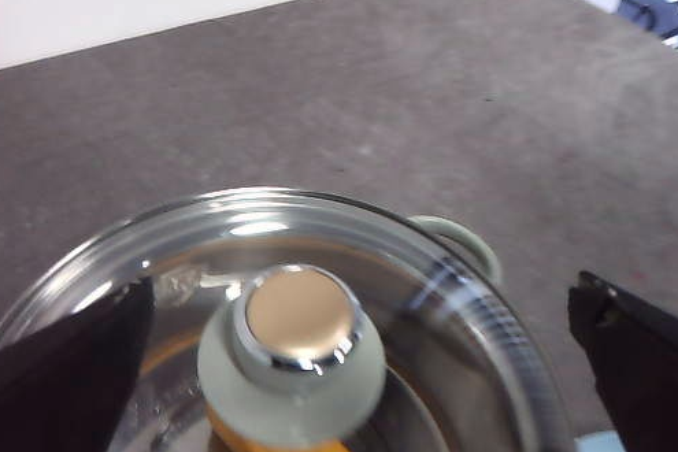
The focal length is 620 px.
the lid located at x=469, y=422 L-R distance from jaws (inches) ... right: 2.2
the lid located at x=469, y=422 ahead of fingertips along the tool axis (inches) ... 5.8
EE-frame vertical error the lid located at x=469, y=422 (inches) ... down: 6.7
